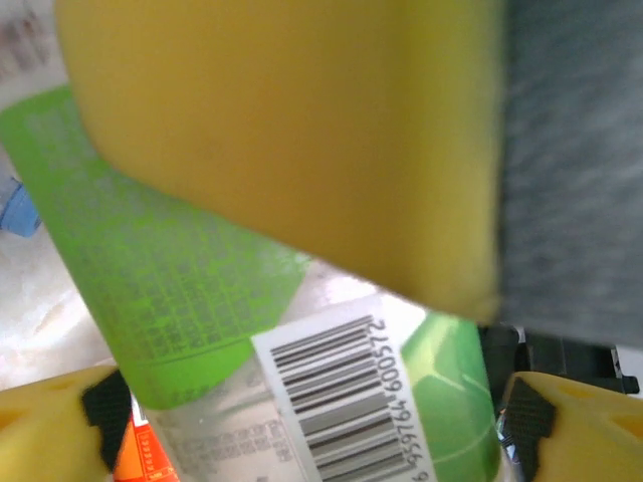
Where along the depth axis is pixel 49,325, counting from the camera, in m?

approx. 0.245 meters

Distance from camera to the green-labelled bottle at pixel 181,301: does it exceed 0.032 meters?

yes

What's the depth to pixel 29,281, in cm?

approx. 24.7 centimeters

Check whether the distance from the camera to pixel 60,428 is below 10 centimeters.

yes

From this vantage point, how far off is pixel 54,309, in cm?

approx. 24.9 centimeters

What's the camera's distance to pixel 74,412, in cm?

approx. 7.4 centimeters

